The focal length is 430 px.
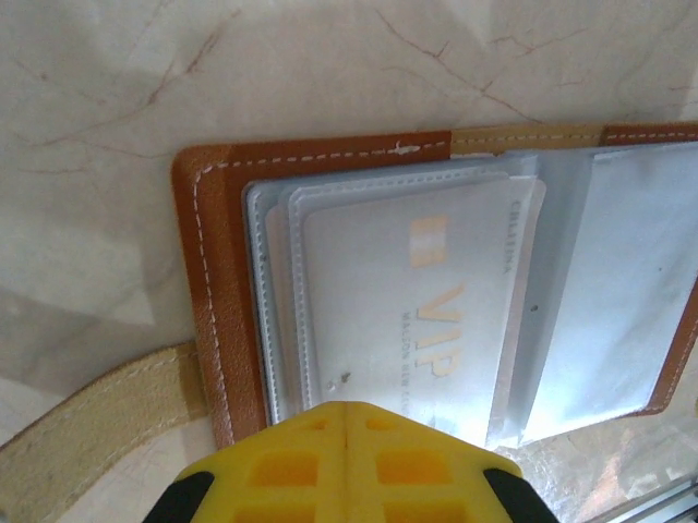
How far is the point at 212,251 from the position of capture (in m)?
0.082

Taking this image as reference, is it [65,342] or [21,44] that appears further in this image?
[65,342]

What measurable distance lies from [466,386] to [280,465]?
6.2 centimetres

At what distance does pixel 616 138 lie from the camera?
107mm

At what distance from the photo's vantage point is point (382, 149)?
8.7 centimetres

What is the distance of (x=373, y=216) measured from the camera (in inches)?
3.36

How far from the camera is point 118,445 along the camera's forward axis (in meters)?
0.088

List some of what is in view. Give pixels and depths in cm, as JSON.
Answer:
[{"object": "marbled worktop", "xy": [218, 76], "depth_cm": 7.4}]

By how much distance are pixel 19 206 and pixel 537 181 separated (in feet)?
0.334

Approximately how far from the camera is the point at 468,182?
90 millimetres

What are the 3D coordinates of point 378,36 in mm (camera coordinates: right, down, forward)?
(7, -44, 82)

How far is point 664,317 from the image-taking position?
0.133 meters

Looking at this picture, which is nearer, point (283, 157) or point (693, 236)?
point (283, 157)

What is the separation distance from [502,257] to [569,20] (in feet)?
0.184

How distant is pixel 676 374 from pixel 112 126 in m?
0.192

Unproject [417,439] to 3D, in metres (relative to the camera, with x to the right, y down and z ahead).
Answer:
(0.013, 0.030, 0.072)

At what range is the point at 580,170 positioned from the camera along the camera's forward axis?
0.097 m

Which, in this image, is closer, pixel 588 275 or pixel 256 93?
pixel 256 93
